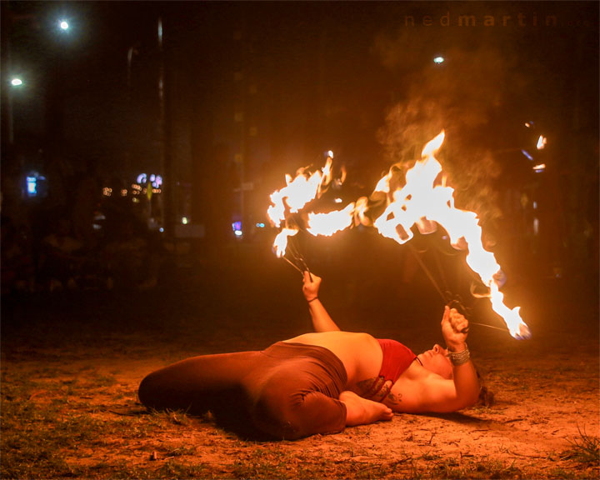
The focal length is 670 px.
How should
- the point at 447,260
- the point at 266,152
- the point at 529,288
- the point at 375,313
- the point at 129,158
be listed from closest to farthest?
the point at 375,313, the point at 529,288, the point at 447,260, the point at 129,158, the point at 266,152

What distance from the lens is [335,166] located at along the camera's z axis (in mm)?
17172

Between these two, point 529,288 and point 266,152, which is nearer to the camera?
point 529,288

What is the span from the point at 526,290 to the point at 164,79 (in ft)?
32.9

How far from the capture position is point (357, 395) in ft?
13.6

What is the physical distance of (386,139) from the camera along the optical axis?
18.7 metres

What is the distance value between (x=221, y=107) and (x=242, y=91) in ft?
60.9

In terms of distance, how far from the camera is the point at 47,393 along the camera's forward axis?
5000 mm

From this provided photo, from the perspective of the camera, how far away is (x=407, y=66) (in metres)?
14.9

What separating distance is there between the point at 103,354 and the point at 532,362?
4.14 metres

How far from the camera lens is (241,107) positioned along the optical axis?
48.6m

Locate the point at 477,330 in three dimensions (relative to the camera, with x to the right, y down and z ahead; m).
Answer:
(2.20, 1.12, 8.25)

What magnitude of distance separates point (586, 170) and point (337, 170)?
556 centimetres

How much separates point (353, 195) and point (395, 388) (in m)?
10.3

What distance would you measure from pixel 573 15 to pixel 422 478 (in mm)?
12071

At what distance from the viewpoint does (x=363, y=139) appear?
752 inches

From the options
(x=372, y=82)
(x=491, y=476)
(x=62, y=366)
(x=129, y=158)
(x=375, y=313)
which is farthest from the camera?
(x=129, y=158)

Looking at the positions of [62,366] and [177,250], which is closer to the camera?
[62,366]

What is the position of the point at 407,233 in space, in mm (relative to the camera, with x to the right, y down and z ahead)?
(700, -41, 4367)

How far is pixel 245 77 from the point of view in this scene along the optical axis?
1145 inches

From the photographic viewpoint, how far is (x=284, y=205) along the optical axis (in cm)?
548

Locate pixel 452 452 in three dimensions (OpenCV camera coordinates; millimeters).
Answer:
(795, 1107, 3477)

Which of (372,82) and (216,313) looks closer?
(216,313)
